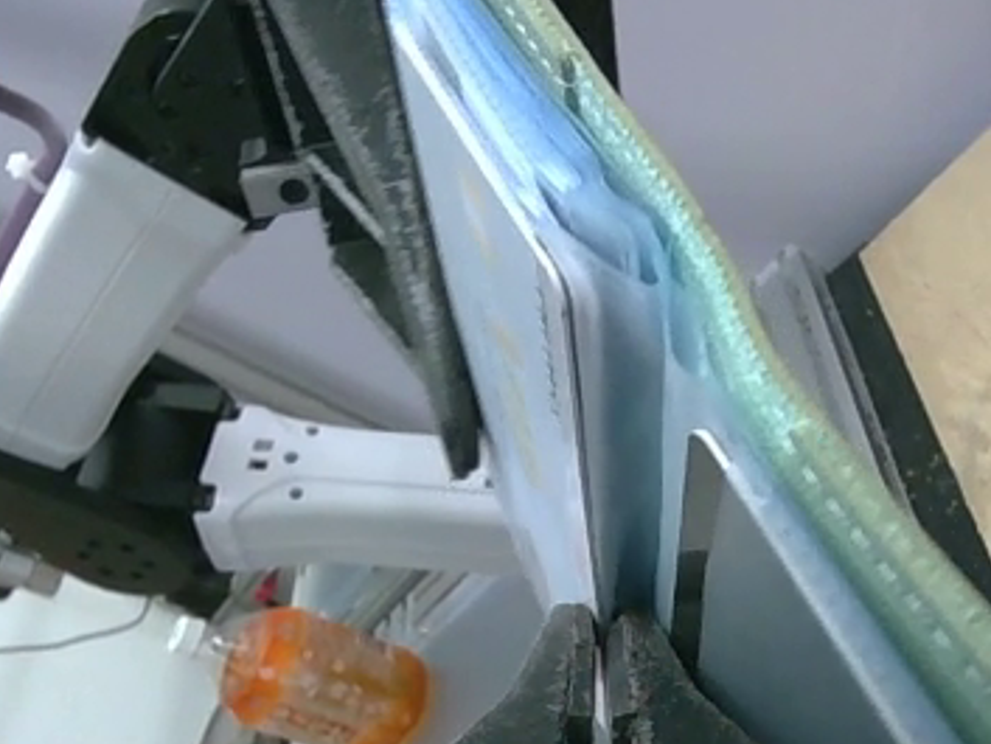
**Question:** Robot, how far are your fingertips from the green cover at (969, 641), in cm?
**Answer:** Approximately 6.9cm

